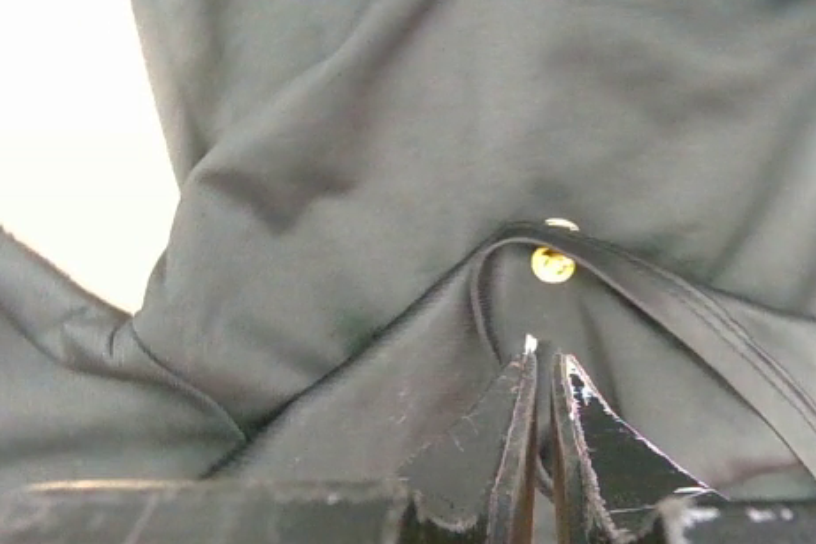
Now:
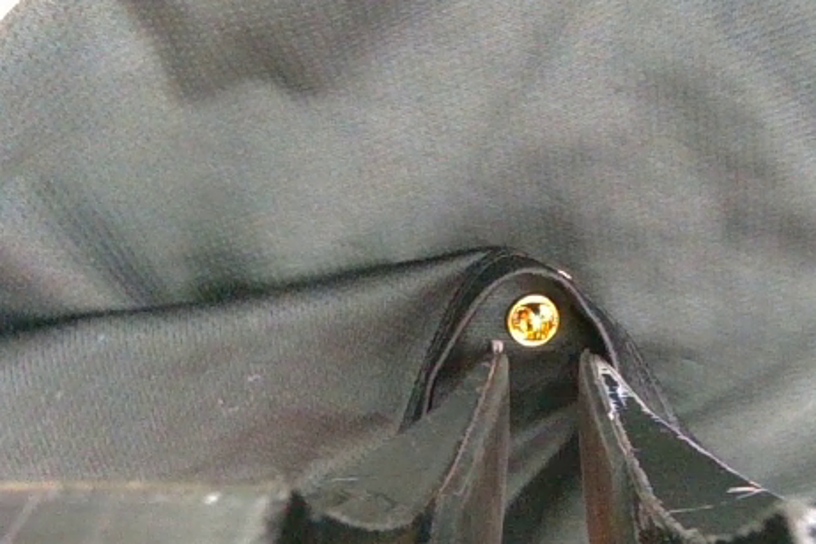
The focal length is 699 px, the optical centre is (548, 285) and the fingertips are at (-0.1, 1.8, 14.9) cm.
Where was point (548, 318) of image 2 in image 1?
[563, 256]
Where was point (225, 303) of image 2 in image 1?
[361, 354]
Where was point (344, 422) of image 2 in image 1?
[471, 393]
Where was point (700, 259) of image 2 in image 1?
[657, 157]
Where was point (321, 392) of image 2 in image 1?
[446, 379]
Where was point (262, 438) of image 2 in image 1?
[428, 431]
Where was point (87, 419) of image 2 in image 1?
[320, 466]
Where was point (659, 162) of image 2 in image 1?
[588, 108]
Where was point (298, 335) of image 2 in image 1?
[415, 351]
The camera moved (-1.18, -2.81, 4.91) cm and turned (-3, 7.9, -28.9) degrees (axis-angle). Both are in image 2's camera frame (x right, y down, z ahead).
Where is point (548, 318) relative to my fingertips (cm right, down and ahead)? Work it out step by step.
In image 1: (563, 256)
Lens distortion: small
Corrected for the turn = (563, 256) rotated by (3, -7.9, 28.9) degrees = (492, 207)
Shift in y = 207 − 318 = -111 px
Pixels from centre = 207 − 285 = -78 px
Depth = (focal length × move down − pixels from centre × move ahead) ÷ shift = (699 × (-2.81) − (-78) × 4.91) ÷ (-111) = (-1964.19 − (-382.98)) ÷ (-111) = -1581.21 ÷ (-111) = 14.2 cm
Right of the camera = (x − centre x) × depth ÷ focal length = (548 − 548) × 14.2 ÷ 699 = 0.0 cm
Down from the camera = (y − centre y) × depth ÷ focal length = (318 − 285) × 14.2 ÷ 699 = 0.7 cm
Offset = (right, down, depth) − fingertips = (0.0, 0.7, 14.2) − (-0.1, 1.8, 14.9) = (0.1, -1.1, -0.7) cm
Is that point where the fingertips would close? maybe
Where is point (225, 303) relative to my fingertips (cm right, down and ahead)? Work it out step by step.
In image 1: (361, 354)
Lens distortion: small
Corrected for the turn = (361, 354) rotated by (3, -7.9, 28.9) degrees = (256, 193)
Shift in y = 193 − 303 = -110 px
Pixels from centre = 193 − 285 = -92 px
Depth = (focal length × move down − pixels from centre × move ahead) ÷ shift = (699 × (-2.81) − (-92) × 4.91) ÷ (-110) = (-1964.19 − (-451.72)) ÷ (-110) = -1512.47 ÷ (-110) = 13.7 cm
Right of the camera = (x − centre x) × depth ÷ focal length = (225 − 548) × 13.7 ÷ 699 = -6.3 cm
Down from the camera = (y − centre y) × depth ÷ focal length = (303 − 285) × 13.7 ÷ 699 = 0.4 cm
Offset = (right, down, depth) − fingertips = (-6.3, 0.4, 13.7) − (-0.1, 1.8, 14.9) = (-6.2, -1.4, -1.2) cm
Is that point where the fingertips would close? no
